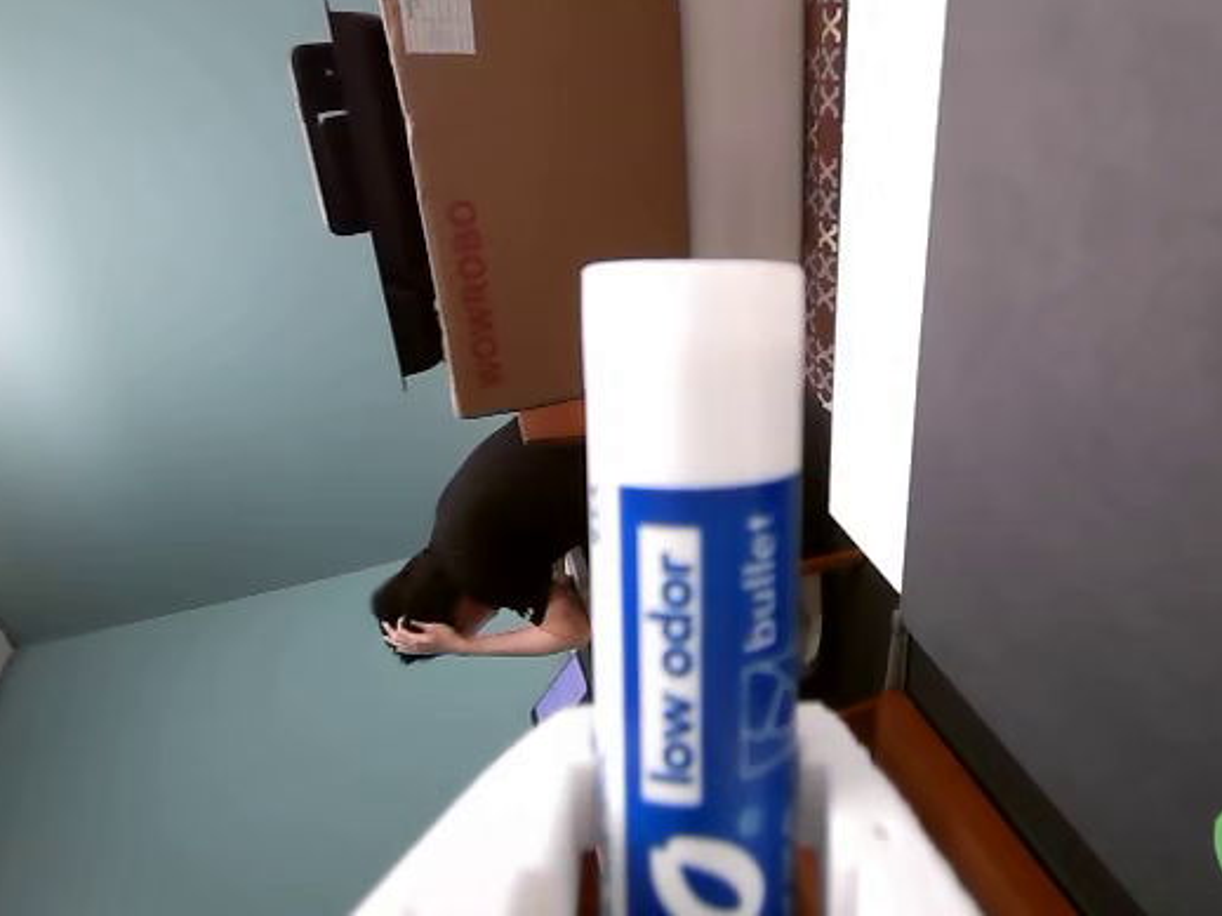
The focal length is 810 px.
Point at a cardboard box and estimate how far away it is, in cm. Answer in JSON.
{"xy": [538, 140], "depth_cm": 61.5}
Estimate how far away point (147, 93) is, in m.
2.333
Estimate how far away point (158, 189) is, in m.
2.443
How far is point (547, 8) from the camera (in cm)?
58.1
